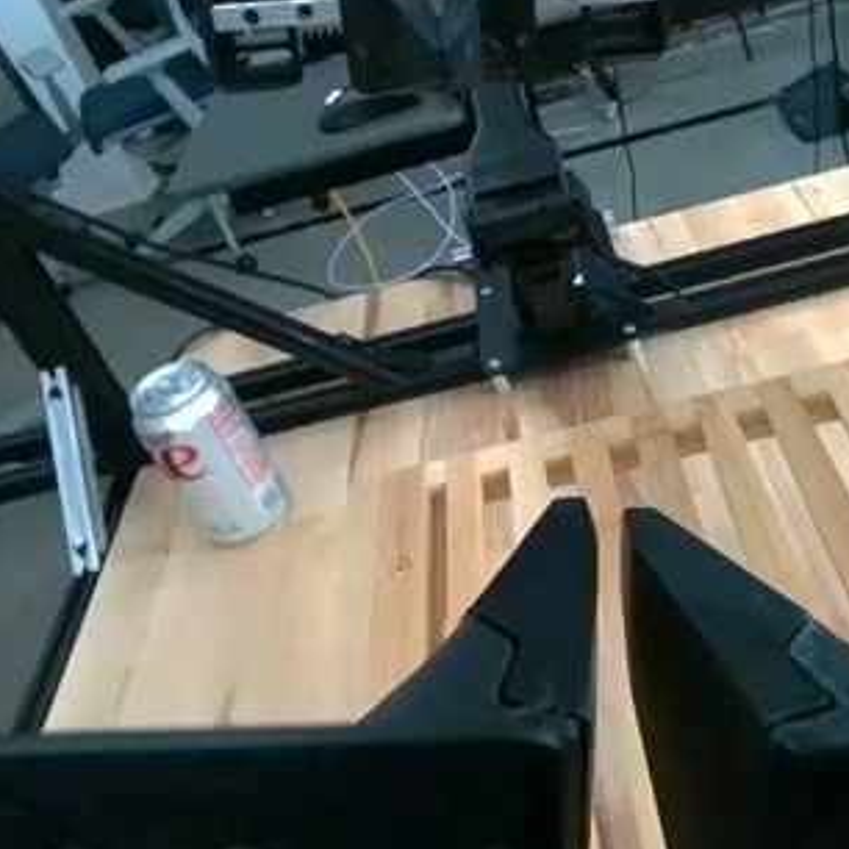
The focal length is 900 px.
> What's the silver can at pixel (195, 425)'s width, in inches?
Approx. 2.4 in.
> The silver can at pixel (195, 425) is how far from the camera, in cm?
Approx. 57.1 cm.
